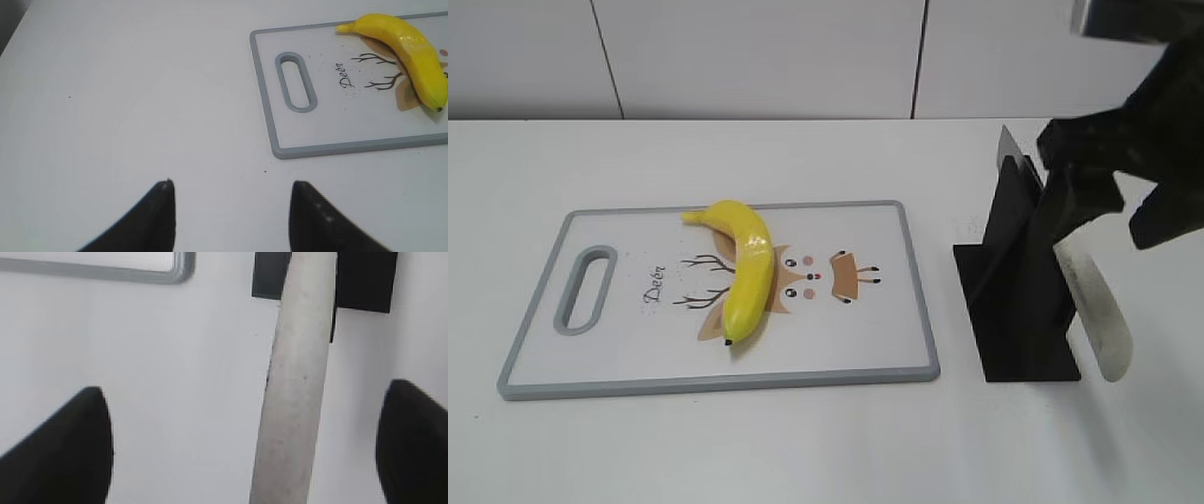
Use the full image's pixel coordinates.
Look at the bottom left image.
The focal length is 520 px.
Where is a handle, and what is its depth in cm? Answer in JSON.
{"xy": [297, 380], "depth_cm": 16.6}
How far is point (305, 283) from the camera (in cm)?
16.2
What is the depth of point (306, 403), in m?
0.167
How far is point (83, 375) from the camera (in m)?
0.334
